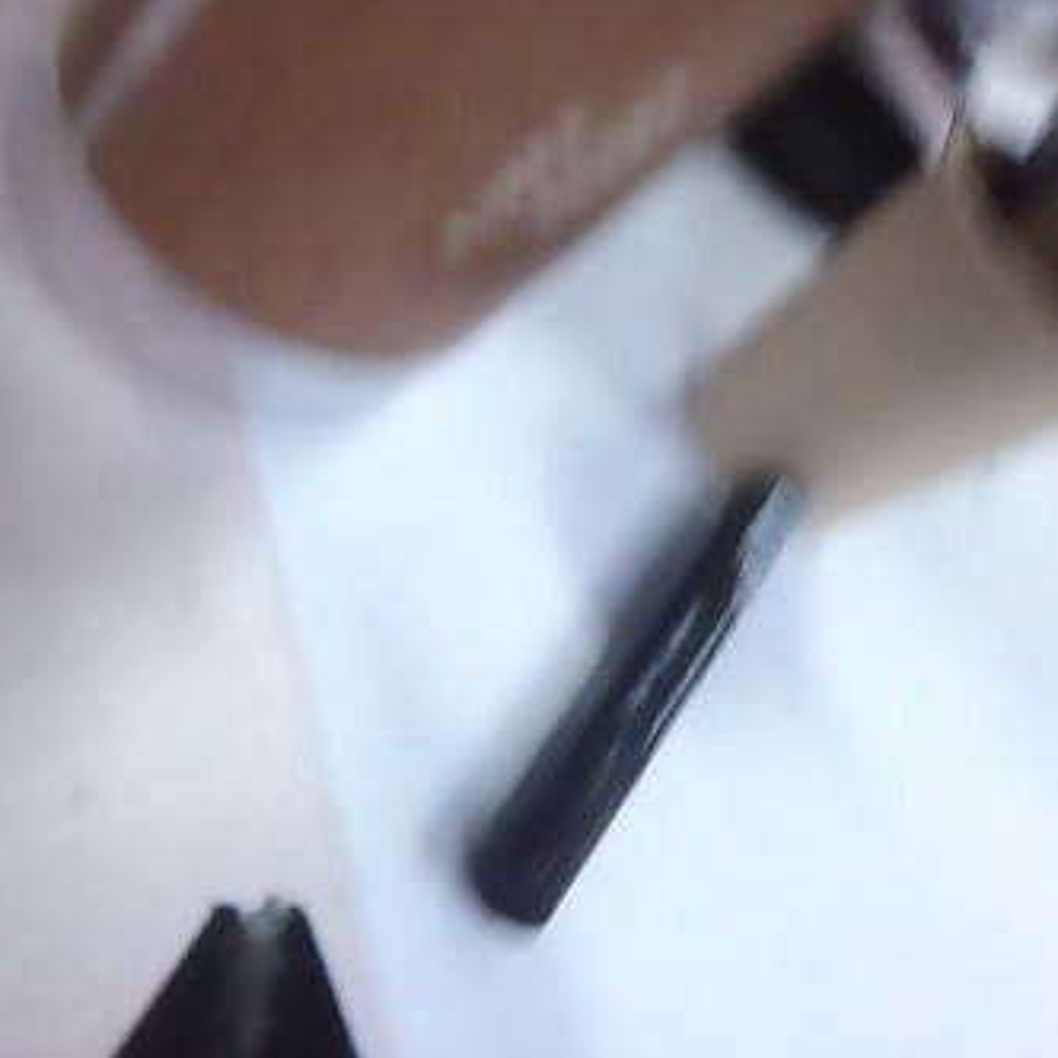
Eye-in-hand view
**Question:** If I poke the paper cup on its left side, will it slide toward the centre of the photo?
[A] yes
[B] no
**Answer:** B

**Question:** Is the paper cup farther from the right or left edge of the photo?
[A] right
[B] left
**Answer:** B

